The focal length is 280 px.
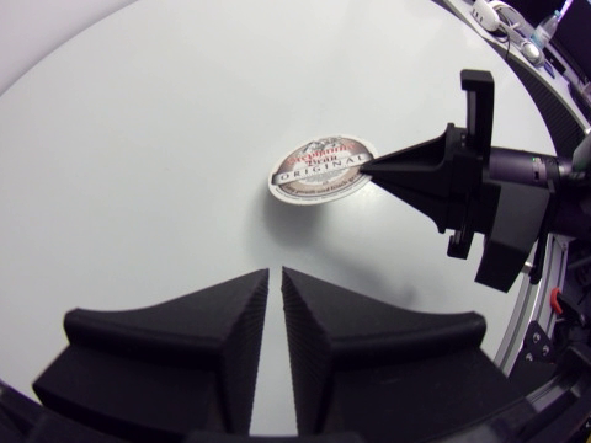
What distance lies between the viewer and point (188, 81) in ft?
1.045

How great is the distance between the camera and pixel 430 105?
1.256ft

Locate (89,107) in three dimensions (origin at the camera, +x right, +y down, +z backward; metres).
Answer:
(-0.280, -0.151, -0.282)

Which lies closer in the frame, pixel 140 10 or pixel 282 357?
pixel 282 357

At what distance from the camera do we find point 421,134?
35.4 centimetres

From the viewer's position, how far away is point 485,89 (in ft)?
0.398

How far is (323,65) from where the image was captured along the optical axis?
367mm

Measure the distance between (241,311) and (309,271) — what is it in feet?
0.653

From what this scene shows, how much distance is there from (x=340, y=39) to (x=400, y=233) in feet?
1.117

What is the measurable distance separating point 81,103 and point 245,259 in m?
0.320

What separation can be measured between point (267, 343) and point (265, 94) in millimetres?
289

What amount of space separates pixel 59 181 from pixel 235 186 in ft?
0.726

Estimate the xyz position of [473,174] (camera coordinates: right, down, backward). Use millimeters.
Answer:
(123, -30, -162)

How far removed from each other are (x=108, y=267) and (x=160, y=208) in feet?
0.268

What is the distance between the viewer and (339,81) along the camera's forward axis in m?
0.360

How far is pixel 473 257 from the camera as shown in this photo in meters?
0.303

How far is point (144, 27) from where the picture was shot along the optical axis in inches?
13.75

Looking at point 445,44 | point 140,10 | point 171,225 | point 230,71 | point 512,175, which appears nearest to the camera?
point 512,175

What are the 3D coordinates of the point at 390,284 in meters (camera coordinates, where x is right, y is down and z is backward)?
(0.099, 0.066, -0.273)

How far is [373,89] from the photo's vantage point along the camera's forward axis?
1.208 ft

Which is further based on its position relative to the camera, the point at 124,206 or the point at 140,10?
the point at 140,10

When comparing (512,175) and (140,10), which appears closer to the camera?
(512,175)

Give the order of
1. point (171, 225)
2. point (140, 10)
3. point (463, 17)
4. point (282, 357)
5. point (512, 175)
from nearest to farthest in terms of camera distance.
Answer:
point (512, 175) < point (282, 357) < point (171, 225) < point (140, 10) < point (463, 17)
